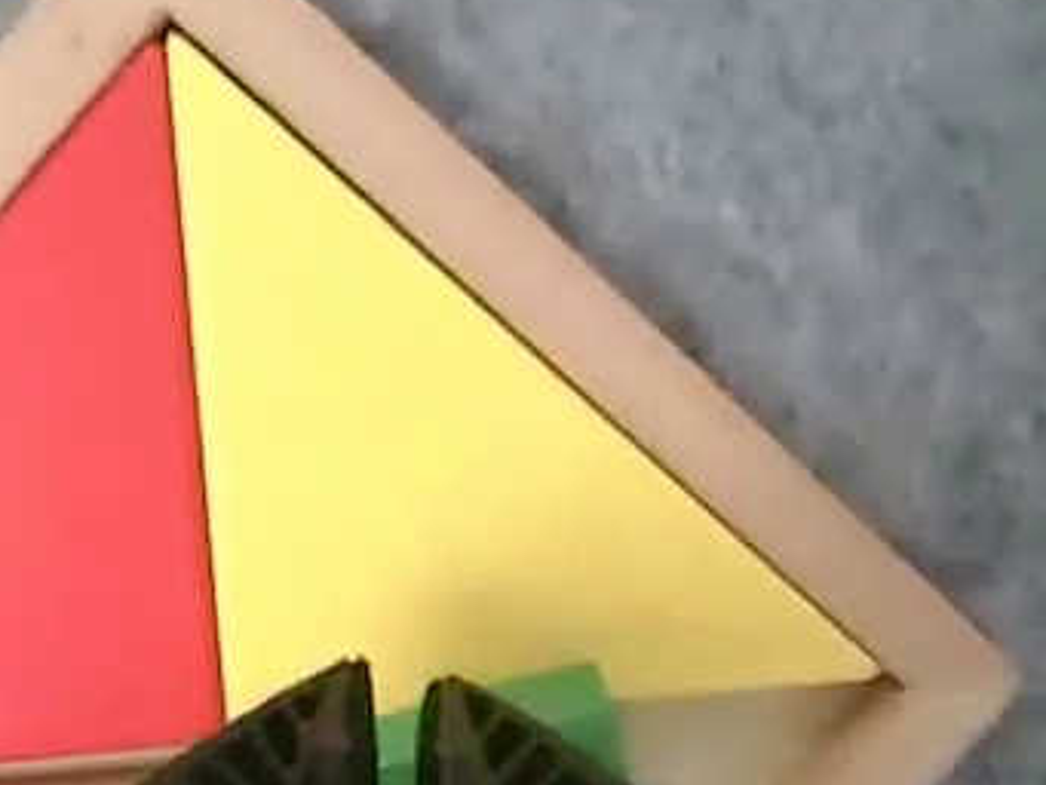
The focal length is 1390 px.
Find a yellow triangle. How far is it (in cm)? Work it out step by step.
Location: (434, 510)
Opposite edges: (225, 683), (528, 349)
Apparent span = √((528 − 225)² + (683 − 349)²) = 451 px
Physical span ≈ 4.8 cm
Depth = focal length × physical span ÷ apparent span = 1390 × 4.8 ÷ 451 = 14.8 cm
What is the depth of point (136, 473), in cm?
14.6
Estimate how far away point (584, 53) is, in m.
0.150
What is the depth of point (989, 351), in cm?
15.9
